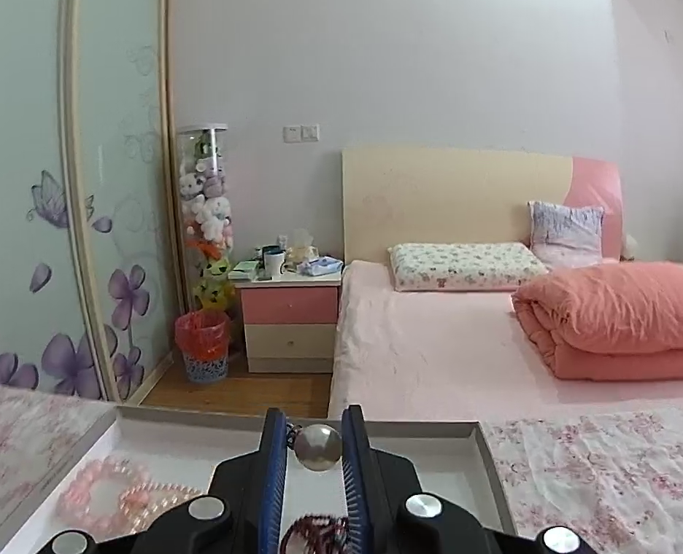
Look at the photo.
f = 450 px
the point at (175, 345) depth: 7.4 ft.
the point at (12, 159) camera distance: 3.5 ft.
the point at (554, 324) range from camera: 3.8 ft.
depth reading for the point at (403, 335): 4.6 ft.
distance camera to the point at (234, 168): 7.4 ft.
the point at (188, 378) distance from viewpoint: 6.7 ft.
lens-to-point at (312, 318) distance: 6.6 ft.
